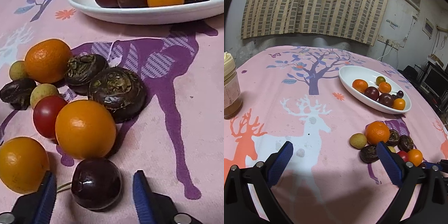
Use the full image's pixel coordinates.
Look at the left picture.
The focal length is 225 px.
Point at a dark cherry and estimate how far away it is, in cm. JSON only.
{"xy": [96, 184], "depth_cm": 11.1}
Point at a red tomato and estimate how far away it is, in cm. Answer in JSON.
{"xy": [50, 114], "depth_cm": 15.2}
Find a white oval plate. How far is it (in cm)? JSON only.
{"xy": [167, 16], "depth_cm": 17.2}
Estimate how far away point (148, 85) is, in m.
0.166
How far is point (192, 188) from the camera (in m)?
0.113
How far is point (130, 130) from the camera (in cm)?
15.1
